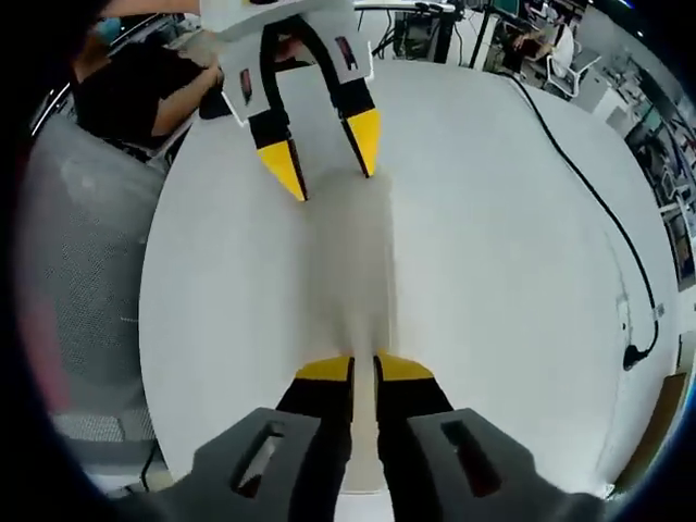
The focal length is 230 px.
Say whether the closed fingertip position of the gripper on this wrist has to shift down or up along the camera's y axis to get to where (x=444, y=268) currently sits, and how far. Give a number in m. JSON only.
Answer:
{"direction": "up", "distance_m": 0.046}

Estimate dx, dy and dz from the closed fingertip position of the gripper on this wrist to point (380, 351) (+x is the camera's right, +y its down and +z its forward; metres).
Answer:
(0.004, 0.012, 0.023)

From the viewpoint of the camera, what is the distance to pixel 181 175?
0.714ft

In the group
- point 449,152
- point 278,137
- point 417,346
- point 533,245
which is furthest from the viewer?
point 449,152

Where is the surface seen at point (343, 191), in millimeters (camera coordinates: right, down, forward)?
(-13, -55, 193)

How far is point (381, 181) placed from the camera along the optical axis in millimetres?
196

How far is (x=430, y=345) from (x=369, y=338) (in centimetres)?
4.4

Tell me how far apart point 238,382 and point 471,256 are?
21.2 centimetres

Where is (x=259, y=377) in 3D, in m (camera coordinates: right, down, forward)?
(-0.075, 0.093, 0.145)

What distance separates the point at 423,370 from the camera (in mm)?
94

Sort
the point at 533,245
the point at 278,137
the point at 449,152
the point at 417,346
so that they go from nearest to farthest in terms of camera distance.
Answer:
the point at 278,137 → the point at 417,346 → the point at 533,245 → the point at 449,152

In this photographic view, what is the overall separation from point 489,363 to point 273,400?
0.167 meters

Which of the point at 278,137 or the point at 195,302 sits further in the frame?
the point at 195,302

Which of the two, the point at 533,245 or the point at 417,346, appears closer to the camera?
the point at 417,346

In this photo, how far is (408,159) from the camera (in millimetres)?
204

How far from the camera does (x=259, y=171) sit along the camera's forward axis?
207 millimetres

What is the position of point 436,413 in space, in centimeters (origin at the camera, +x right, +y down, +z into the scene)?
(2.7, 5.4, 6.2)

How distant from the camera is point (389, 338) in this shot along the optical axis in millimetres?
153

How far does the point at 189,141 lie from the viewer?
24.1cm

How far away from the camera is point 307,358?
0.150m

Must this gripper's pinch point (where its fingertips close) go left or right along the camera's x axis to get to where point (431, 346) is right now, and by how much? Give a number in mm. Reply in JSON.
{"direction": "right", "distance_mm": 41}

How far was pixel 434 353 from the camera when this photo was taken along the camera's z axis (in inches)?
5.83

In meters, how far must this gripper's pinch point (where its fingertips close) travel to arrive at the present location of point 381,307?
0.039

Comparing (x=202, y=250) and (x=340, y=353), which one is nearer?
(x=340, y=353)

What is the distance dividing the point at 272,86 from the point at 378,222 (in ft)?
0.425

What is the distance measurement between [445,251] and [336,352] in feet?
0.368

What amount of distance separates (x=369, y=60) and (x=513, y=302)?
208 mm
